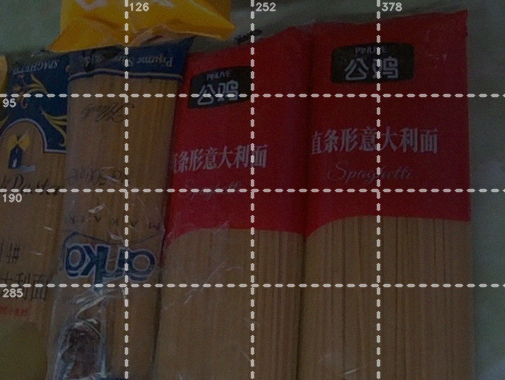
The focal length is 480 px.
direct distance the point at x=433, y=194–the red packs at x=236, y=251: 9.3 centimeters
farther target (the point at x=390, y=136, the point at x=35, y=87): the point at x=35, y=87
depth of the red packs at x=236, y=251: 22.5 centimeters
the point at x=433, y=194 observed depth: 20.9 centimeters
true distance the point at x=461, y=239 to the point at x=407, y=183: 3.4 centimeters
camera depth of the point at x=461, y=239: 20.8 centimeters
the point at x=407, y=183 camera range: 21.1 centimeters
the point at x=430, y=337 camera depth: 20.1 centimeters
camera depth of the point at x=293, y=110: 23.3 centimeters
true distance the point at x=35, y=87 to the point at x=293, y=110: 16.8 centimeters
